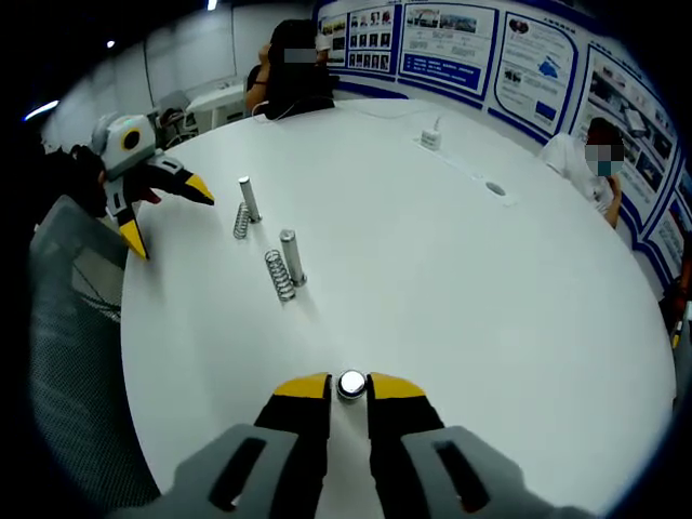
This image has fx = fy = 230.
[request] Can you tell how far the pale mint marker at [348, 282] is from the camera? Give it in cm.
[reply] Not found
